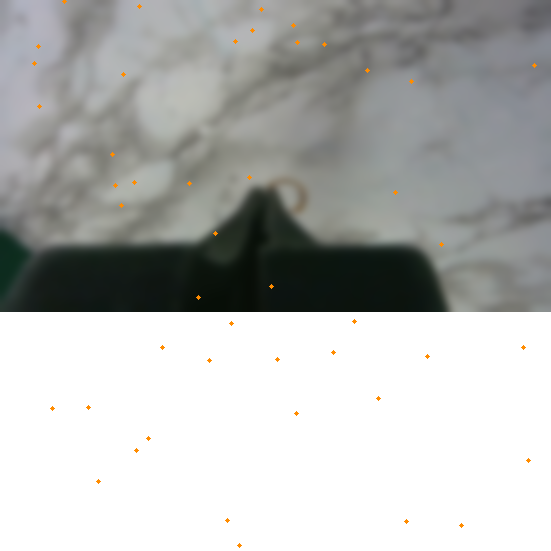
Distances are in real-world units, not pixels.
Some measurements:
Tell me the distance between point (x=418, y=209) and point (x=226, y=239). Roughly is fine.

About 5 inches.

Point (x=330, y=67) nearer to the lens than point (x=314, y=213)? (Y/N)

Y.

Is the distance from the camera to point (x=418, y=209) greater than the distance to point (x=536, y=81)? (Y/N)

Y.

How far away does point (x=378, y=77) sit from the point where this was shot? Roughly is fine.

About 6 inches.

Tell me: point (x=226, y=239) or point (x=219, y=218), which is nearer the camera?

Point (x=226, y=239).

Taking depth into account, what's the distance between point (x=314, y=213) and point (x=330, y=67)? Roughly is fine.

About 4 inches.

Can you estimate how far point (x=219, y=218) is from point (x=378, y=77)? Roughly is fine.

About 6 inches.

